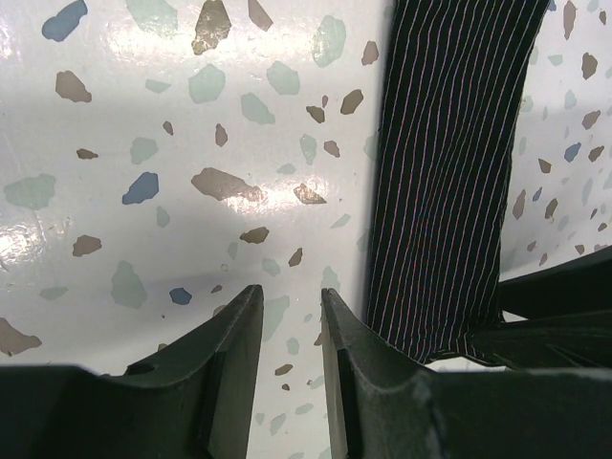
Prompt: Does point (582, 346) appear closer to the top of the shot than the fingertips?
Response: no

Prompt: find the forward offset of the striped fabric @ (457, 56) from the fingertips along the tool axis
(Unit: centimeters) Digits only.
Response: 10.9

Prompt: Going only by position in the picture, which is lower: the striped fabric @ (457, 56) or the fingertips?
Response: the fingertips

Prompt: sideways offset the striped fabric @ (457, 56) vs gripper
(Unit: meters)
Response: 0.082 to the right

